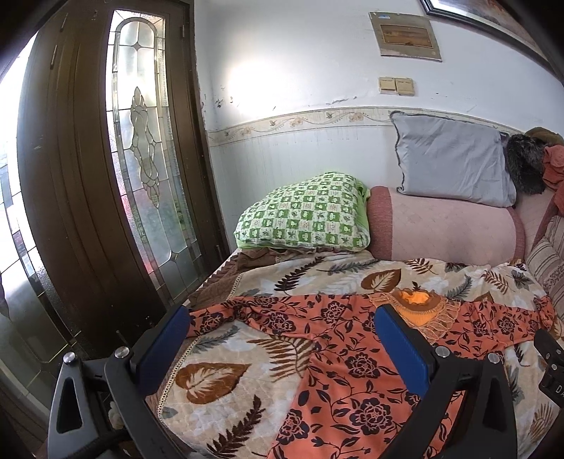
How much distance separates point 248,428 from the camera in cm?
27.8

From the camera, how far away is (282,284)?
67.3 cm

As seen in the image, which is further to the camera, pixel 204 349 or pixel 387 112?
pixel 387 112

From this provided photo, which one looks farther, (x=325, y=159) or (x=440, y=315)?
(x=325, y=159)

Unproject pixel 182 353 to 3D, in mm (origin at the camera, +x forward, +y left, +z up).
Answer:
(434, 240, -268)

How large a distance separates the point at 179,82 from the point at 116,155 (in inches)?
21.99

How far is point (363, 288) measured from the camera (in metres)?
0.605

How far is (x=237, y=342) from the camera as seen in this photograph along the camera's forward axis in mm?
471

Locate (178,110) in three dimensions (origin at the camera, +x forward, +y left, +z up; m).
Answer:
(0.875, 0.535, 0.685)

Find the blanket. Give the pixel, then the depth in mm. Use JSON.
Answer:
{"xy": [226, 353], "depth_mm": 441}

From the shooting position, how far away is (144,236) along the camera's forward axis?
820 millimetres

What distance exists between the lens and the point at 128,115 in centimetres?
63.8

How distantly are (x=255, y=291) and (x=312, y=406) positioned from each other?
411mm

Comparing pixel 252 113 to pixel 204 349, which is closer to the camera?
pixel 204 349

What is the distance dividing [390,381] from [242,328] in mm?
372

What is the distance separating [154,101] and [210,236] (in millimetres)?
821

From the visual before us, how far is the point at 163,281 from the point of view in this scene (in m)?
0.923

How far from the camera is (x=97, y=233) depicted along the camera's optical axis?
0.591 metres
